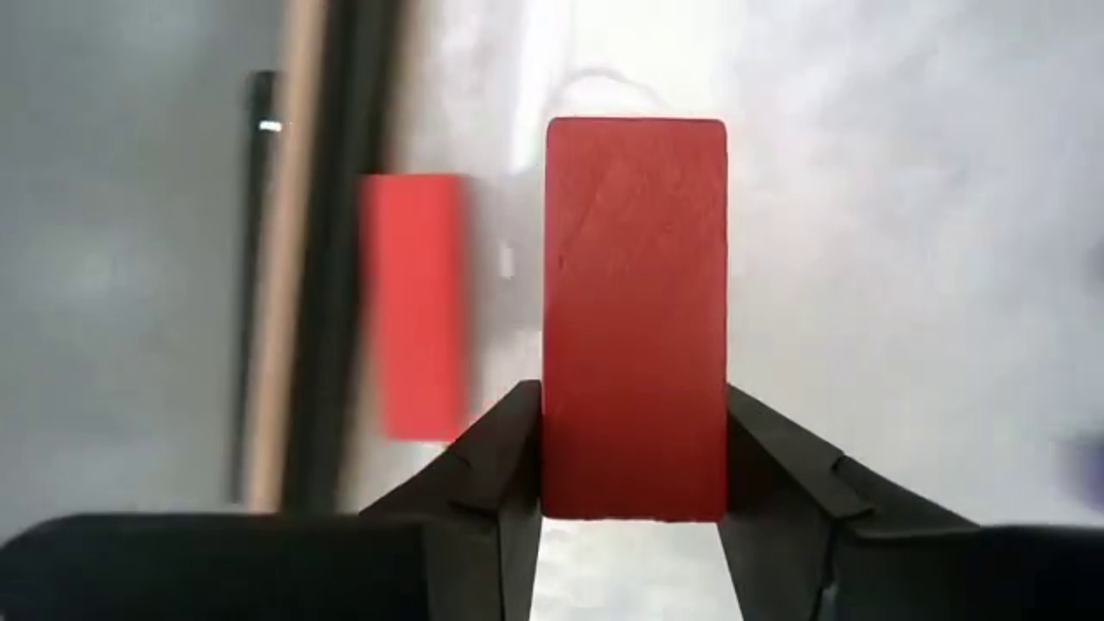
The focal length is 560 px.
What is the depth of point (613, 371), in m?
0.09
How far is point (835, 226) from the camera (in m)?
0.20
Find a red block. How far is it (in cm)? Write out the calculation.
Pixel: (633, 425)
Opposite edges: (633, 119), (633, 518)
Size in pixels = 518 - 119 = 399 px
Physical size ≈ 6.1 cm
Distance from the camera = focal length · physical size / size in pixels = 560 · 6.1 / 399 = 8.6 cm
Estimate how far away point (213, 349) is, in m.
0.22
